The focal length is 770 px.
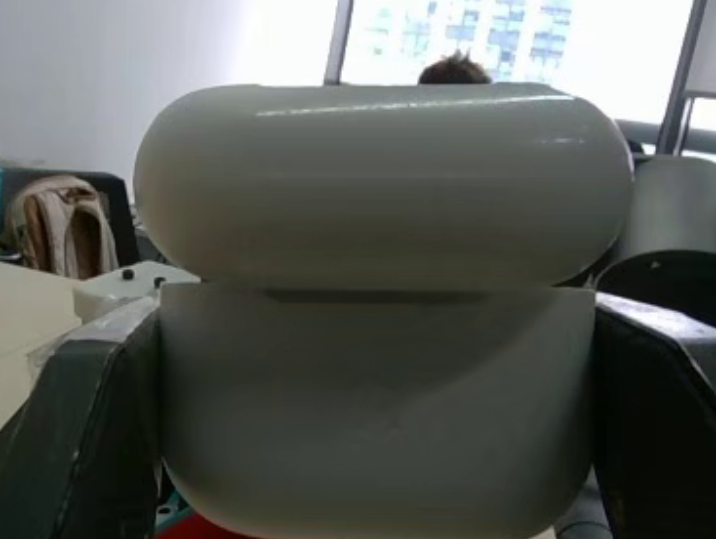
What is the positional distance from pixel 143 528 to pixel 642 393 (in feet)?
0.179

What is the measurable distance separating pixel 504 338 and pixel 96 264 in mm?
1239

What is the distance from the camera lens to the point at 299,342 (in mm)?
89

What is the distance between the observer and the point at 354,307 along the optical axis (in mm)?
88

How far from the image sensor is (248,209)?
78mm

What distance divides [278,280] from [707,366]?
0.043 meters

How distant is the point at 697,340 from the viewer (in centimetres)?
8.0

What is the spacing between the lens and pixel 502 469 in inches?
3.39

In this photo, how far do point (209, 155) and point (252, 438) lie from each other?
1.31 inches

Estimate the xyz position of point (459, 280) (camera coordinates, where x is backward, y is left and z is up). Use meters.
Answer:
(-0.082, -0.010, -0.001)

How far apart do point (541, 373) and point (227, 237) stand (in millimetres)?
38

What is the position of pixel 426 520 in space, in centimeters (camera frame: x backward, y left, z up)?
(-8.7, -0.7, -2.8)

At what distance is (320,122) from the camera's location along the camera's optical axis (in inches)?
3.09

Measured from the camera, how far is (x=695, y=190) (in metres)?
0.340

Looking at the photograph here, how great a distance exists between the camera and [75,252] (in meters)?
1.195

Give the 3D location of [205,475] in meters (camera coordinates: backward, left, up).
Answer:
(-0.090, 0.018, -0.024)

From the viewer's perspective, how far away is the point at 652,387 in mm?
81

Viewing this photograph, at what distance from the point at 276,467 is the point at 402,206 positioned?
3.4cm
